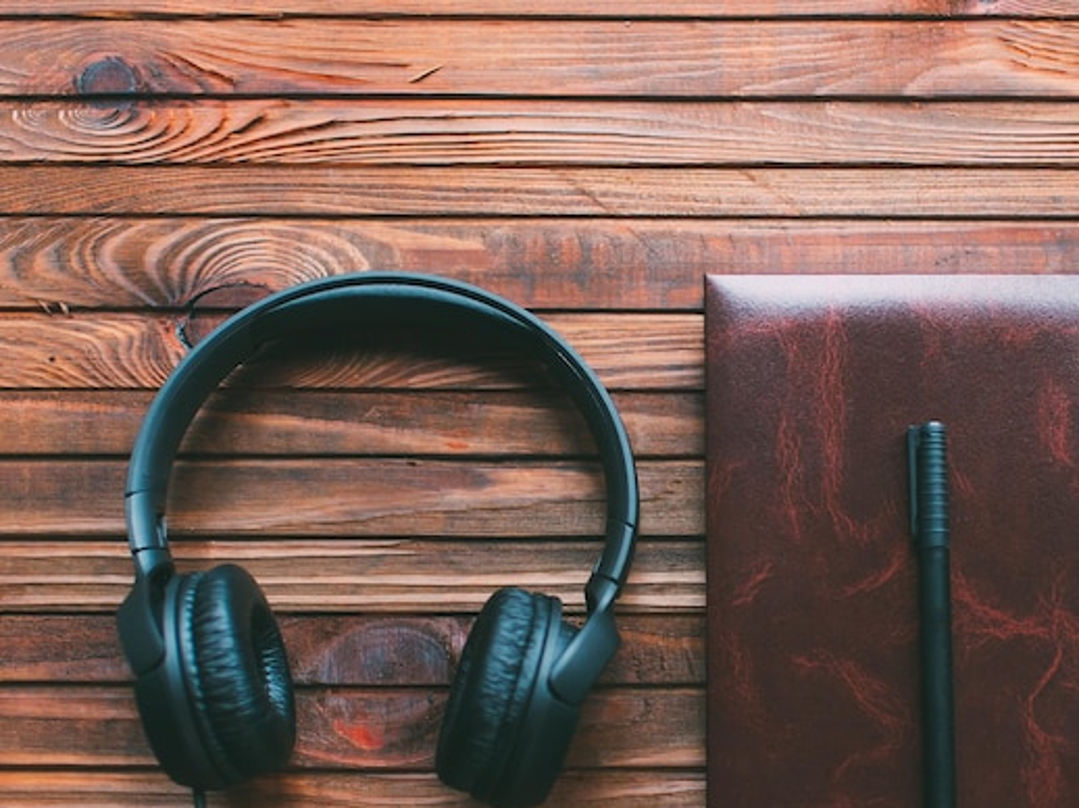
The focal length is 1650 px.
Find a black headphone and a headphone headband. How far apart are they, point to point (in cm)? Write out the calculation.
Black headphone: at (240, 636), depth ≈ 53.5 cm
Headphone headband: at (380, 311), depth ≈ 57.8 cm
Offset across the image ≈ 11.8 cm
Depth offset = 57.8 - 53.5 = 4.3 cm
Distance = sqrt(offset across the image^2 + depth offset^2) = sqrt(11.8^2 + 4.3^2) = 12.6 cm
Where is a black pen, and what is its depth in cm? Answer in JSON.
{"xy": [936, 623], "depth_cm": 57.3}
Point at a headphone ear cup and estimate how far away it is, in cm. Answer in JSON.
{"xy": [507, 704], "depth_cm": 53.6}
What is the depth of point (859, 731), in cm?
57.9
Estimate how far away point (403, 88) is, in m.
0.607
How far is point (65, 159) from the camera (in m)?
0.607
